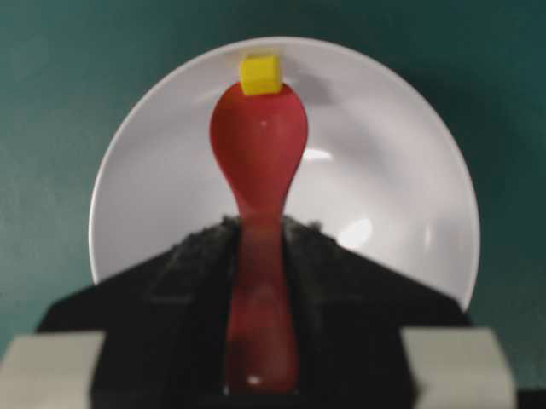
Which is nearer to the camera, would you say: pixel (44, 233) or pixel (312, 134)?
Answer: Pixel (312, 134).
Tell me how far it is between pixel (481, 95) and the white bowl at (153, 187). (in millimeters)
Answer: 167 mm.
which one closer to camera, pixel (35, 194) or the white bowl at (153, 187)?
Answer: The white bowl at (153, 187).
